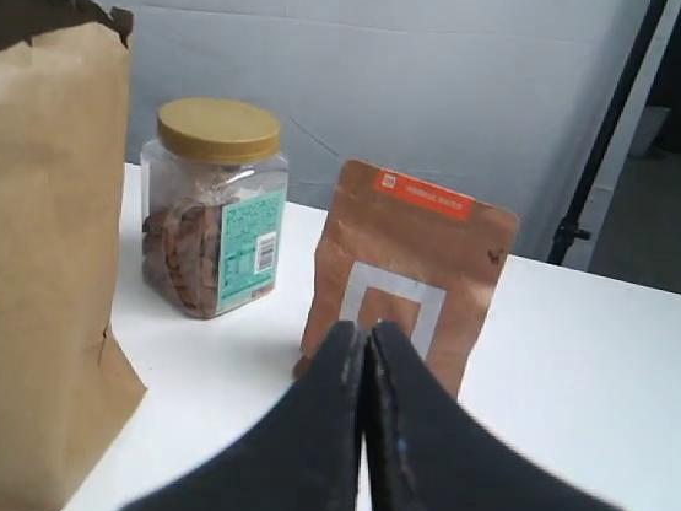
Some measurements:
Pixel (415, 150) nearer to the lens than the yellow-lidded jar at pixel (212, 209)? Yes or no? No.
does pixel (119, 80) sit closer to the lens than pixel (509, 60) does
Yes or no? Yes.
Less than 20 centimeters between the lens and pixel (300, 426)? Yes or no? Yes.
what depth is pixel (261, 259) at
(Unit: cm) Estimated at 54.5 centimeters.
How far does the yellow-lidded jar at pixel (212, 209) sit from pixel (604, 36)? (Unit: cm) roughly 62.6 centimeters
